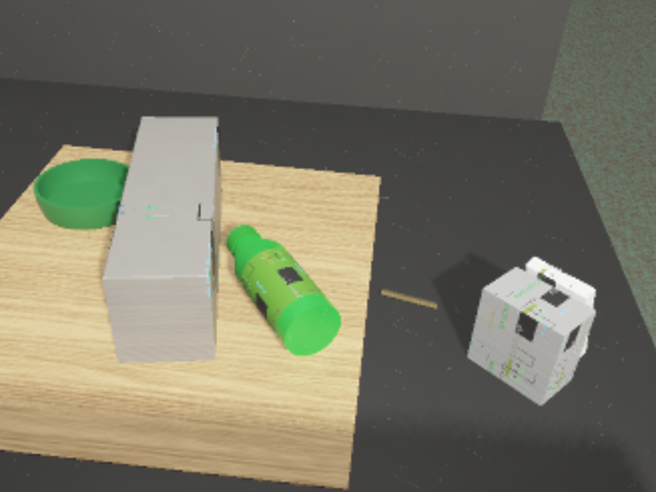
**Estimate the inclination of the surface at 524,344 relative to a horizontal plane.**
approx. 90°

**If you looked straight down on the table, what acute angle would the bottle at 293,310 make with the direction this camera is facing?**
approx. 30°

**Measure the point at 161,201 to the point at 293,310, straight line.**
approx. 14.2 cm

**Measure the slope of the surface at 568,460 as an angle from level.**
approx. 0°

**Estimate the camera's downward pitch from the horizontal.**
approx. 34°

